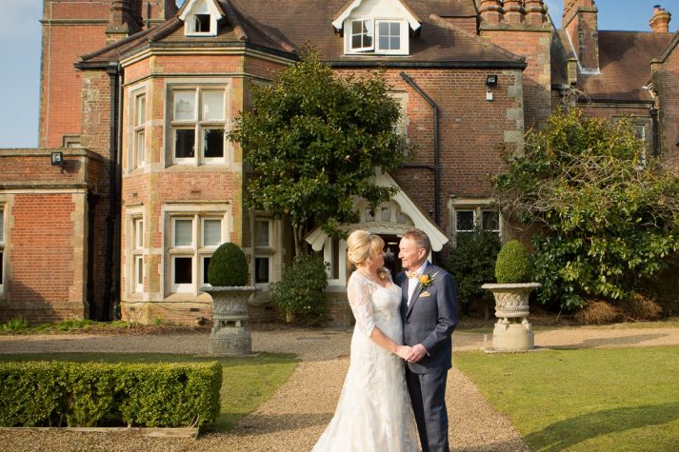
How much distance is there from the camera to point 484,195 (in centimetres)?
1815

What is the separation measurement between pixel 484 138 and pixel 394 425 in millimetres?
14529

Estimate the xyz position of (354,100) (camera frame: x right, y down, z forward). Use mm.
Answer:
(380, -3055, 15880)

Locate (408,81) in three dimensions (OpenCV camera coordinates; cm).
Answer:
(195, -411, 1841)

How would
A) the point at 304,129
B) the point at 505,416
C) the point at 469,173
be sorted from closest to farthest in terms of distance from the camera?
the point at 505,416 < the point at 304,129 < the point at 469,173

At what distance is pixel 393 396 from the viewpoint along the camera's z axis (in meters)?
4.95

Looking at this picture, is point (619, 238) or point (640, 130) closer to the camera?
point (619, 238)

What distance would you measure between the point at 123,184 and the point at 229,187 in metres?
3.35

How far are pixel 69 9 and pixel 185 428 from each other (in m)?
29.8

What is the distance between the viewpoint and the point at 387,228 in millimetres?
16224

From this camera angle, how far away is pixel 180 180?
16.6 metres

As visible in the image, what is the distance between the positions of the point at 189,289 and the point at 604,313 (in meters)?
10.5

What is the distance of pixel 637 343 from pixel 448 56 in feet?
32.7

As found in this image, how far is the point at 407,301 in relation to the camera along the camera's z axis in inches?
200

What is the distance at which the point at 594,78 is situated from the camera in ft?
76.9

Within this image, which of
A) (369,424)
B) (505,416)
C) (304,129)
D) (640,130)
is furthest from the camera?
(640,130)

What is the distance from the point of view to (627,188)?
52.3 feet

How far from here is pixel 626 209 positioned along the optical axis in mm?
15832

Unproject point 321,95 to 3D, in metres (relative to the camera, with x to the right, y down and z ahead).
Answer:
(-0.42, -3.10, 15.57)

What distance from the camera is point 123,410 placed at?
6348mm

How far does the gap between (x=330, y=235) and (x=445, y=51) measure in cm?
693

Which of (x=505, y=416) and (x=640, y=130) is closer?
(x=505, y=416)

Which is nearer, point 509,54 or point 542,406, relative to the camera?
point 542,406
